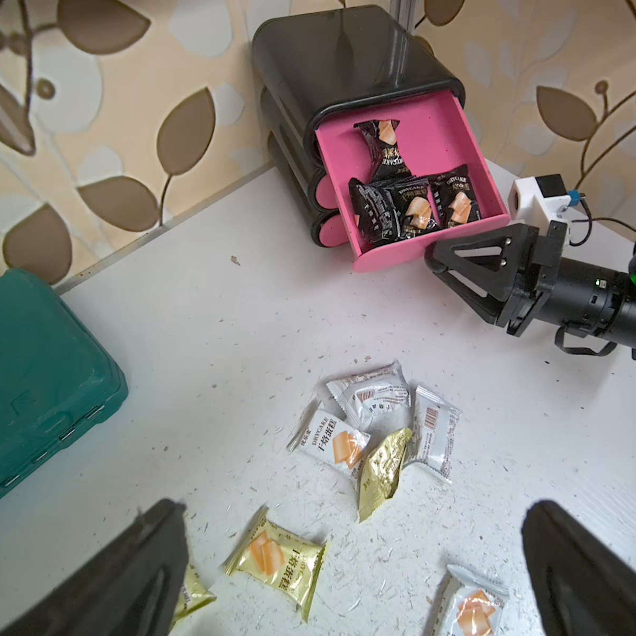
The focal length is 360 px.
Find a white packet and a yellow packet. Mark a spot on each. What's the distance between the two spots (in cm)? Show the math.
White packet: pixel (470, 610), depth ≈ 28.9 cm
Yellow packet: pixel (272, 555), depth ≈ 29.5 cm
Offset in the image plane ≈ 16.8 cm
Depth offset = 29.5 − 28.9 = 0.6 cm
Distance = √(offset in the image plane² + depth offset²) = √(16.8² + 0.6²) = 16.8 cm
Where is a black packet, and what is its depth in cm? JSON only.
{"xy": [378, 129], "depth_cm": 36.7}
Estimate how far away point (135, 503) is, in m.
0.326
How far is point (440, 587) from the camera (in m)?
0.307
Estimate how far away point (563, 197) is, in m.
0.344
